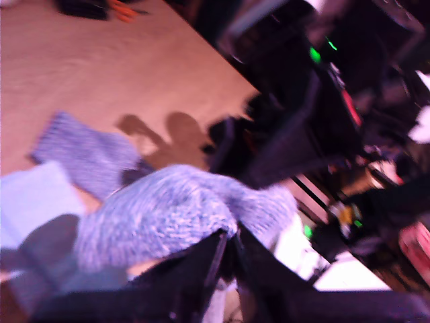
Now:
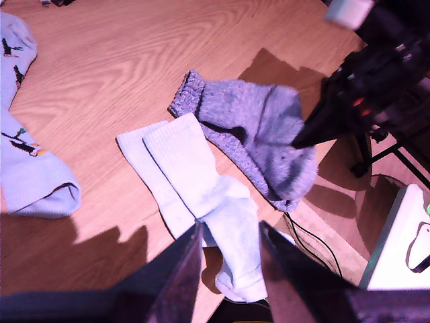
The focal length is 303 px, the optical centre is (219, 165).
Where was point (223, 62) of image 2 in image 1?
[101, 101]
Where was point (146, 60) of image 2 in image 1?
[2, 100]
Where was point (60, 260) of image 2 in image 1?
out of view
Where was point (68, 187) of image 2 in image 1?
out of view
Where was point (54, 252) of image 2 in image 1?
out of view
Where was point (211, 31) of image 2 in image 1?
[86, 67]
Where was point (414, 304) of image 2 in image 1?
on the gripper
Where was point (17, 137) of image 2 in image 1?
out of view
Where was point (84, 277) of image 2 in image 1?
out of view
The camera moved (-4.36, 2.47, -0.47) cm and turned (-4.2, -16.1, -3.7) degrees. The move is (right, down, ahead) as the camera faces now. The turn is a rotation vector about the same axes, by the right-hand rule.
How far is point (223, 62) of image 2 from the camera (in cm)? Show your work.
Same point in image 1: (101, 101)
Lens distortion: small
With the camera's turn undone = (101, 101) rotated by (4.2, 16.1, 3.7) degrees = (195, 78)
Shift in x = 195 - 223 = -28 px
Pixels from centre = 195 - 219 = -24 px
Depth = (focal length * move right - pixels from centre * move ahead) / shift = (303 * (-4.36) - (-24) * (-0.47)) / (-28) = (-1321.08 - 11.28) / (-28) = -1332.36 / (-28) = 47.6 cm
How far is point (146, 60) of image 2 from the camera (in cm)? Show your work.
Same point in image 1: (2, 100)
Lens distortion: small
With the camera's turn undone = (2, 100) rotated by (4.2, 16.1, 3.7) degrees = (114, 77)
Shift in x = 114 - 146 = -32 px
Pixels from centre = 114 - 219 = -105 px
Depth = (focal length * move right - pixels from centre * move ahead) / shift = (303 * (-4.36) - (-105) * (-0.47)) / (-32) = (-1321.08 - 49.35) / (-32) = -1370.43 / (-32) = 42.8 cm
